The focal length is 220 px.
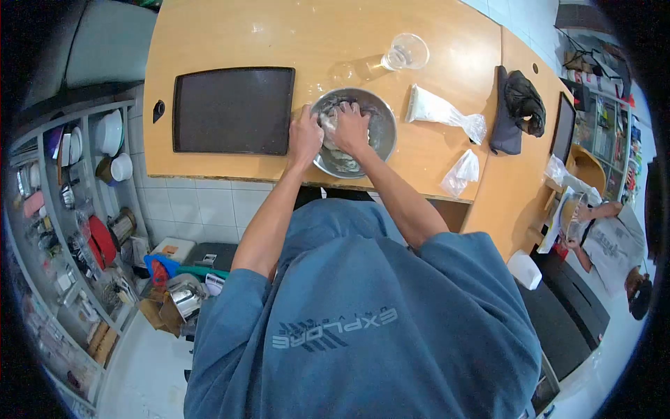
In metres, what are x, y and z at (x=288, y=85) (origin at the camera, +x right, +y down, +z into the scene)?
(-0.121, -0.327, 0.481)

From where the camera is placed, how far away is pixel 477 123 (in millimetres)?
494

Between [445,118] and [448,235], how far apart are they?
0.376m

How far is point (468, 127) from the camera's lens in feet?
1.624

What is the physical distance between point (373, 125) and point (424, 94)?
0.172 metres

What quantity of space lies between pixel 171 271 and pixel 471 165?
5.601 ft

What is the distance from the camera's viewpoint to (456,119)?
0.491 m

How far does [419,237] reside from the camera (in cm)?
36.2

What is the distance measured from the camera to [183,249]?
1292mm

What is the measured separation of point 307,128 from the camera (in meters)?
0.439

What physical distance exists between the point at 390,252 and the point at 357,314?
0.134m

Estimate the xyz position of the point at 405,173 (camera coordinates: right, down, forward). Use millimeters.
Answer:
(209, -112, 613)

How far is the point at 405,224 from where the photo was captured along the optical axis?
0.379m

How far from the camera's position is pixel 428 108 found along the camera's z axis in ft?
1.622

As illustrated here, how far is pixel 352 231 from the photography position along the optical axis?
0.464 meters

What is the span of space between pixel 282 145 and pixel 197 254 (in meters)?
1.247

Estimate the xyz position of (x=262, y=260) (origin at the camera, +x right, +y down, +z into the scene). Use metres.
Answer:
(-0.117, 0.079, 0.326)
